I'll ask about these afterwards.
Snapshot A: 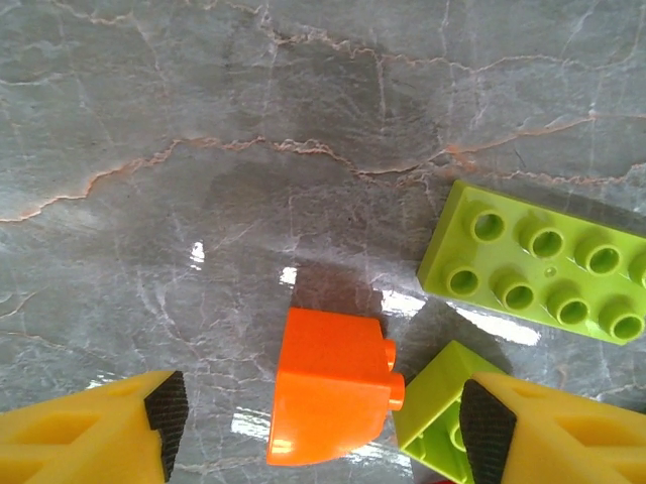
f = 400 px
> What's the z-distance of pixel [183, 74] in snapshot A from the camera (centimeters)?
10.2 centimeters
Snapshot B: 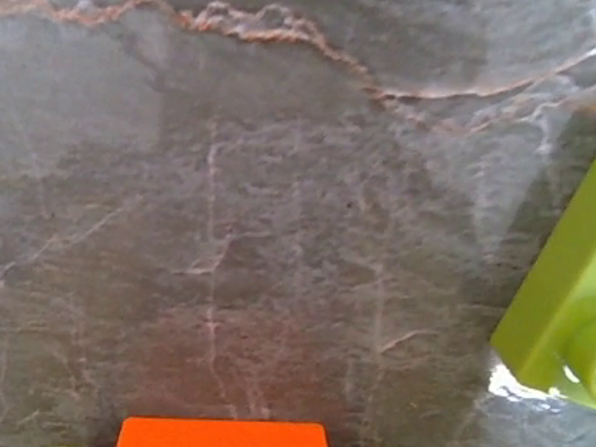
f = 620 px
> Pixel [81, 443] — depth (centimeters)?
8.7 centimeters
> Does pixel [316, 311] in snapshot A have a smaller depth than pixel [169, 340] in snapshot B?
No
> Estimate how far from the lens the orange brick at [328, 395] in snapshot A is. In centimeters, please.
10.0 centimeters
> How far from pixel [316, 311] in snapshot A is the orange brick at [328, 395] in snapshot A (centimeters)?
3.0 centimeters
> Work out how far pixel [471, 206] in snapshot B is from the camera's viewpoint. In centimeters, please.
7.8 centimeters
